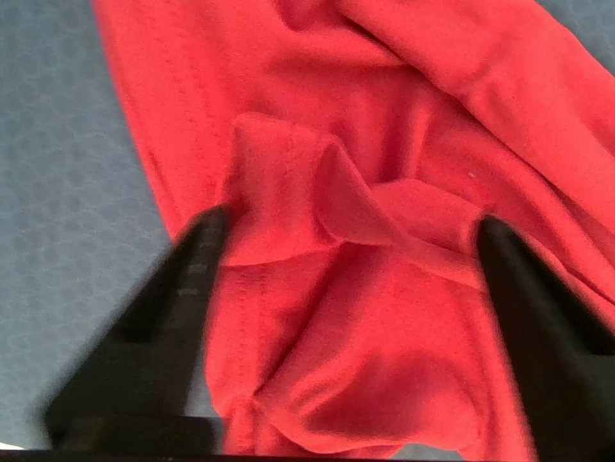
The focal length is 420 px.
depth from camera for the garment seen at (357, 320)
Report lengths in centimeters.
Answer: I'd estimate 15.2 cm.
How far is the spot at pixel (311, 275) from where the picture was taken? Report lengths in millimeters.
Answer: The spot at pixel (311, 275) sits about 154 mm away.
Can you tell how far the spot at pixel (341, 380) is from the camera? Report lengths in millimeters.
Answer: I'd estimate 155 mm.
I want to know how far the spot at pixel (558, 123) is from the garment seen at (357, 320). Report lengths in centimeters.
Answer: ~10.0 cm
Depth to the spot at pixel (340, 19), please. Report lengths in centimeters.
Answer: It's about 13.3 cm away.
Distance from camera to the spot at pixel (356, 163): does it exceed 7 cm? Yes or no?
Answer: yes
